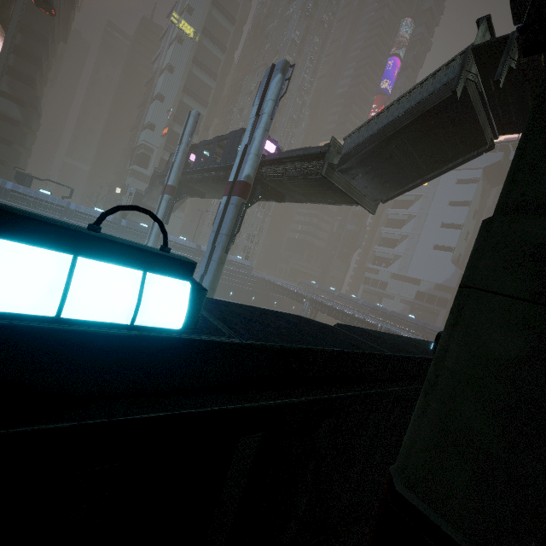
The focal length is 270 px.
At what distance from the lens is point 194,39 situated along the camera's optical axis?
182 feet

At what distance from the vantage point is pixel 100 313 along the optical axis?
47.0 inches

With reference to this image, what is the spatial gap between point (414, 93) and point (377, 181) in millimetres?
4201

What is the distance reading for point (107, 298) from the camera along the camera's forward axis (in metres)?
1.20

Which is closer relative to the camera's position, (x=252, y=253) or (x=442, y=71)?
(x=442, y=71)

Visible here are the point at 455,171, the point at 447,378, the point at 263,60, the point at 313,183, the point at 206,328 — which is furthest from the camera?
the point at 455,171

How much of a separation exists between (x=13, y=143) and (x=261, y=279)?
44172 millimetres

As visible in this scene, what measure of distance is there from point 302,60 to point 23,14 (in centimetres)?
5398

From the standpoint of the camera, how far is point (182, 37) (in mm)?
54250

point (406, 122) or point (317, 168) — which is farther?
point (317, 168)

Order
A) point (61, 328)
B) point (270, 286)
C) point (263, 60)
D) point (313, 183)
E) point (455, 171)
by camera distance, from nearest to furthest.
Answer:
point (61, 328) → point (313, 183) → point (270, 286) → point (263, 60) → point (455, 171)

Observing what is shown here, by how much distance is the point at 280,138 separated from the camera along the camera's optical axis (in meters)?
66.9

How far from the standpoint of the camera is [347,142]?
14.0 metres

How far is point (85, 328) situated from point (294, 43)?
271 ft

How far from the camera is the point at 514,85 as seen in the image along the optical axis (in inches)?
371

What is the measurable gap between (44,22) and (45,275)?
6093 cm

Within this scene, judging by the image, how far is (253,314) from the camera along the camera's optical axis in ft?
9.30

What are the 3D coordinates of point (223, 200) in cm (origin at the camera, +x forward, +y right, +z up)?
(1859, -334, 497)

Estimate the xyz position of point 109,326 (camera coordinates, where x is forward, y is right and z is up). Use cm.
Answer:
(129, -77, -25)

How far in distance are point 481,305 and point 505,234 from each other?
1.96 ft

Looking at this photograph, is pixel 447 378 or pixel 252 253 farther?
pixel 252 253

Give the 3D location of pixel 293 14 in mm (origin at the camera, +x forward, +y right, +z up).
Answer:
(63594, 4869, 60315)

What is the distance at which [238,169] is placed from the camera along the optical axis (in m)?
17.9
